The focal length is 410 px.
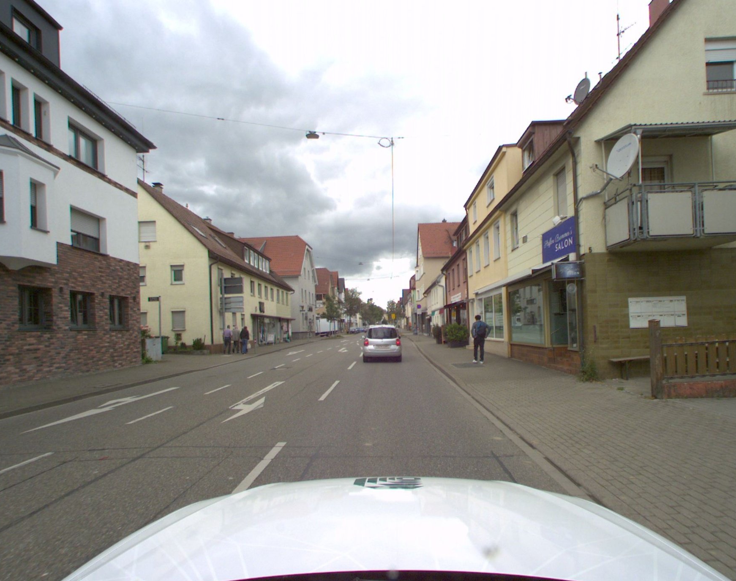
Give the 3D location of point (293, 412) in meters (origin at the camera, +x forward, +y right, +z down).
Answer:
(7.16, -1.31, 2.14)

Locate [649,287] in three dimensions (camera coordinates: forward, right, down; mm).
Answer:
(9408, 6602, -61)

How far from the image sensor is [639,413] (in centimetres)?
606

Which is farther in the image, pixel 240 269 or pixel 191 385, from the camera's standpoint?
pixel 240 269

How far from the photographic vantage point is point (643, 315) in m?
9.35

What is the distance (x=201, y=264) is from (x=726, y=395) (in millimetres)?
24512

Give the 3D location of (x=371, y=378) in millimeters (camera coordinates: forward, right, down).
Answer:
(11743, 98, 2539)

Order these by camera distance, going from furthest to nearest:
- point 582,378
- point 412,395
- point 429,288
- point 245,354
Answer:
1. point 429,288
2. point 245,354
3. point 582,378
4. point 412,395

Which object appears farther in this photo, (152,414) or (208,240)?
(208,240)

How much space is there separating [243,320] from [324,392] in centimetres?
2327

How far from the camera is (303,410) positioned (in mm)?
7288

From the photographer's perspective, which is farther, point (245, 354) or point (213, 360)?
point (245, 354)

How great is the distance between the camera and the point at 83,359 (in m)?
14.0

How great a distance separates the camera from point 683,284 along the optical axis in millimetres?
9391

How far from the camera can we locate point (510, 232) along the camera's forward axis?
50.5 feet

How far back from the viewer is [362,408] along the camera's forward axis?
7357 mm

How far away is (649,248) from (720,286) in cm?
192

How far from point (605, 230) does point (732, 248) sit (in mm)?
2982

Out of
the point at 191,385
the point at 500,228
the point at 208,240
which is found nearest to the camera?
the point at 191,385

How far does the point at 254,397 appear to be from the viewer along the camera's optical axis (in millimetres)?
8912

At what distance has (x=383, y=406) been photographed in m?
7.47

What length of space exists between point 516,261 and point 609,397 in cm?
788

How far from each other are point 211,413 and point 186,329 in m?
19.1
